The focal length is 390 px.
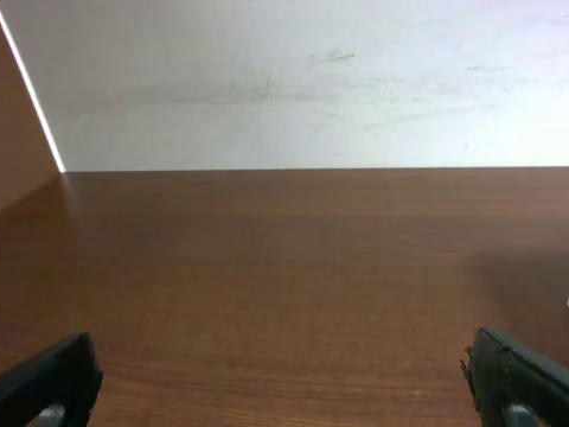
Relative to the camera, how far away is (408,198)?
0.520 metres

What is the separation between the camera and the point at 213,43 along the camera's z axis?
0.566 m

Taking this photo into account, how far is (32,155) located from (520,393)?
77.5 cm

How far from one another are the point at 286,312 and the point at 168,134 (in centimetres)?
42.2

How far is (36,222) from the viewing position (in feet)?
1.818

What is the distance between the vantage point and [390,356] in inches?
11.78

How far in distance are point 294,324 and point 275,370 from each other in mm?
50

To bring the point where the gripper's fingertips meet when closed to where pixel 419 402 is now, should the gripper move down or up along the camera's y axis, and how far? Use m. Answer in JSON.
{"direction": "down", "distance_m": 0.097}

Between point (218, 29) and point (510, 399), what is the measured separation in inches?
22.98

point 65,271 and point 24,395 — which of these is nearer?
point 24,395

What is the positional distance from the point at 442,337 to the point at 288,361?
0.416 ft

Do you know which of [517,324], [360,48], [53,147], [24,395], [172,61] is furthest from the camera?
[53,147]

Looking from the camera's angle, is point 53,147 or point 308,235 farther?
point 53,147

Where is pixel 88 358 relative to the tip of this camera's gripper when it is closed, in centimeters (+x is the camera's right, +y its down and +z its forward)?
(-4.7, 0.1, -0.3)

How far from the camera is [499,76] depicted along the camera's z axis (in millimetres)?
523

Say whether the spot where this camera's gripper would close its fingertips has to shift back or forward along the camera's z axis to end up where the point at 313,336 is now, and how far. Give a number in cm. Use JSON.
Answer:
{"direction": "forward", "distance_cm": 22.9}

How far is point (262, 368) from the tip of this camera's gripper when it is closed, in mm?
223

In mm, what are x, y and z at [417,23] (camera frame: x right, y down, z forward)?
(178, -254, 509)

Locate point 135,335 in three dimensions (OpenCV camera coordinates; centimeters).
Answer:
(-13.2, 10.8, 34.2)

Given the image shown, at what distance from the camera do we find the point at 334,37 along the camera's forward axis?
0.535 metres

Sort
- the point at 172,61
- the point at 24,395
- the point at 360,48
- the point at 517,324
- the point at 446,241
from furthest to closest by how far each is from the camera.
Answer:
the point at 172,61
the point at 360,48
the point at 446,241
the point at 517,324
the point at 24,395

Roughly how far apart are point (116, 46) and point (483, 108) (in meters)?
0.557

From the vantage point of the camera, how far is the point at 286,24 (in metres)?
0.537

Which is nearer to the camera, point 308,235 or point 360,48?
point 308,235

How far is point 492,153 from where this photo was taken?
0.577 metres

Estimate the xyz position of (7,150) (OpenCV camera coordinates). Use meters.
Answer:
(-0.445, -0.102, 0.617)

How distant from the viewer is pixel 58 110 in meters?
0.666
